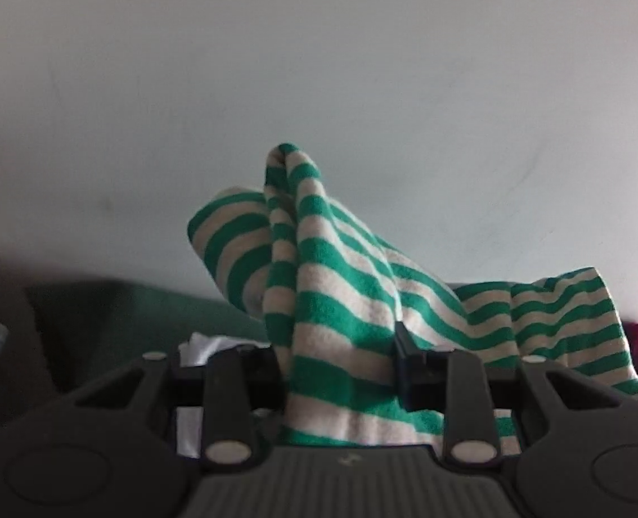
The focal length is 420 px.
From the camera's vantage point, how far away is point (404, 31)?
0.211 m

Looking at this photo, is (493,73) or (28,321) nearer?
(493,73)

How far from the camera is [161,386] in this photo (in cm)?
8.5

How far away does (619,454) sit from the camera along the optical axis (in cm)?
5.2

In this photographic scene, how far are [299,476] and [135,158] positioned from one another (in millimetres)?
247

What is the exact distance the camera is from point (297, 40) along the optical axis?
21.1 centimetres

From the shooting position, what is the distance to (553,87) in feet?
0.790

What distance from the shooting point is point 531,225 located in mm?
339

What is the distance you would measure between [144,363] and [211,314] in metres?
0.276

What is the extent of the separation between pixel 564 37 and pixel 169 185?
11.19 inches

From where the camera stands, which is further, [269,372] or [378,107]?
[378,107]

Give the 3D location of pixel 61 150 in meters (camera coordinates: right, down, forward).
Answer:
(-0.176, -0.069, 0.239)

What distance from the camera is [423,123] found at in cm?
25.8

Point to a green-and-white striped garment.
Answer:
(333, 281)

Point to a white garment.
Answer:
(205, 347)

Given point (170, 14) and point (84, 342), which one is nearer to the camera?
point (170, 14)

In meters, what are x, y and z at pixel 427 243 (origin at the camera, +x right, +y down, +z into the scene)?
(0.089, -0.013, 0.340)

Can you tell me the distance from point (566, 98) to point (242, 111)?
8.79 inches

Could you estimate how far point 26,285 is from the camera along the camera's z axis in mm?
324
